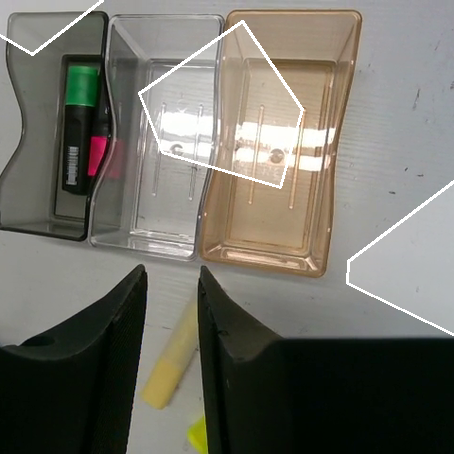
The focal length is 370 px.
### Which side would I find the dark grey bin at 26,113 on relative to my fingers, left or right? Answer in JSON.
{"answer": "left"}

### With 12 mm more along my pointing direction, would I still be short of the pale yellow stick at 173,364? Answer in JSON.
{"answer": true}

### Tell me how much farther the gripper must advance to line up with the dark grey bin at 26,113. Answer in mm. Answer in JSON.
{"answer_mm": 179}

